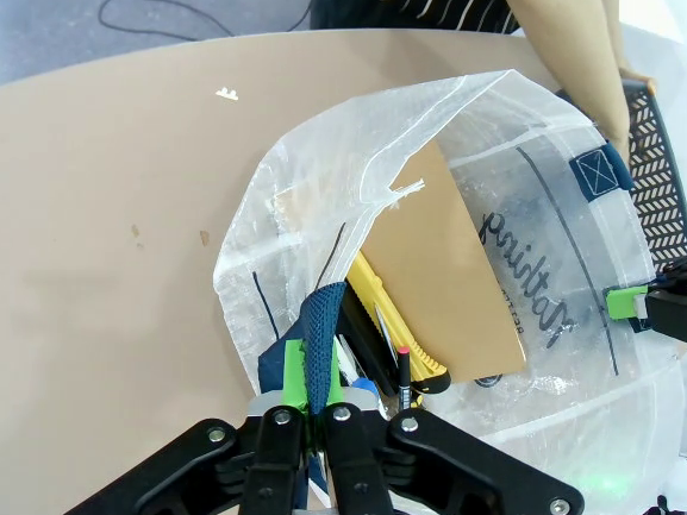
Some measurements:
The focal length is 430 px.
How far is the surface at column 275, row 95 from the surface at column 149, row 6?
[A] 260.1 centimetres
[B] 127.5 centimetres
[C] 182.1 centimetres
[B]
What's the z-distance of the surface at column 294, row 438 from the camera?
[A] 9.9 centimetres
[B] 34.9 centimetres
[C] 18.5 centimetres
[D] 65.6 centimetres
[A]
I need to know which is nearer the camera, the surface at column 189, row 82 or the surface at column 294, row 8.
[A] the surface at column 294, row 8
[B] the surface at column 189, row 82
[B]
is the surface at column 182, row 265 closer than 80 centimetres to the camera
[A] Yes
[B] No
[A]
Given 220 centimetres, is the surface at column 149, row 6 nearer the camera than that?
[A] Yes
[B] No
[A]
If you stretched a string from the surface at column 142, row 45 straight to the surface at column 182, row 265, how long would it be?
[A] 178.6 centimetres
[B] 124.6 centimetres
[B]
Which one is closer up, the surface at column 275, row 95 or the surface at column 142, row 45?
[A] the surface at column 142, row 45
[B] the surface at column 275, row 95
[B]
